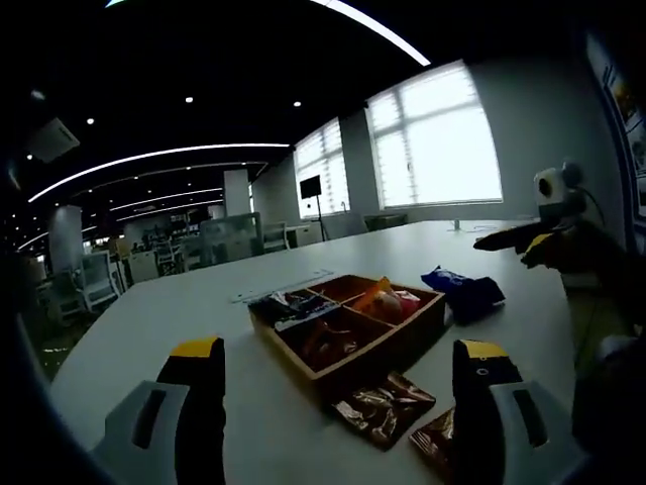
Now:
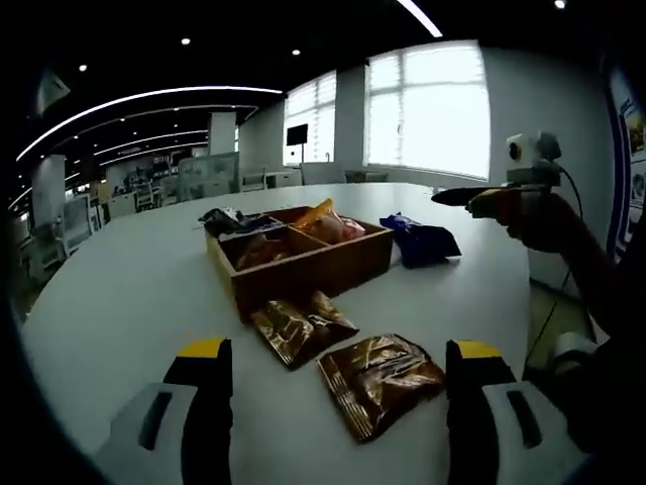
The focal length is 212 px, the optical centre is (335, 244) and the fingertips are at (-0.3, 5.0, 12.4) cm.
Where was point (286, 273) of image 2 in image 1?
[360, 362]
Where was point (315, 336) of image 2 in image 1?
[402, 417]
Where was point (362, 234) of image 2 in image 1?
[420, 306]
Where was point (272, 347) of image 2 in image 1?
[361, 432]
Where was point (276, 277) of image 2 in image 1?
[352, 368]
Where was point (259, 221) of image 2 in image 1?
[311, 303]
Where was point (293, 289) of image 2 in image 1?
[368, 375]
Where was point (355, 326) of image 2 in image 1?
[431, 397]
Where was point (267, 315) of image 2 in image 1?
[352, 406]
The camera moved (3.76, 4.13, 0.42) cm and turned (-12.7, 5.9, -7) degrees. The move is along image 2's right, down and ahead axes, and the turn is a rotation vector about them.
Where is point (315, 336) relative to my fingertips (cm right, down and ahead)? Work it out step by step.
Same point in image 1: (402, 417)
Lens distortion: too large to triangulate
Depth by eye: about 13.9 cm
Right of the camera: about -1.4 cm
Down from the camera: about 6.5 cm
From the fingertips = (right, down, depth) - fingertips = (-1.4, 6.5, 13.9) - (-0.3, 5.0, 12.4) = (-1.1, 1.5, 1.5) cm
Is that point where the fingertips would close? maybe
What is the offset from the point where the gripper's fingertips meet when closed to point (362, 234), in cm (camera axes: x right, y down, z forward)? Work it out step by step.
Same point in image 1: (420, 306)
Lens distortion: too large to triangulate
Depth by eye: about 26.6 cm
Right of the camera = (x - centre x) * depth / focal length = (362 - 335) * 26.6 / 212 = 3.4 cm
Down from the camera = (y - centre y) * depth / focal length = (234 - 244) * 26.6 / 212 = -1.3 cm
From the fingertips = (right, down, depth) - fingertips = (3.4, -1.3, 26.6) - (-0.3, 5.0, 12.4) = (3.7, -6.3, 14.2) cm
Is that point where the fingertips would close? no
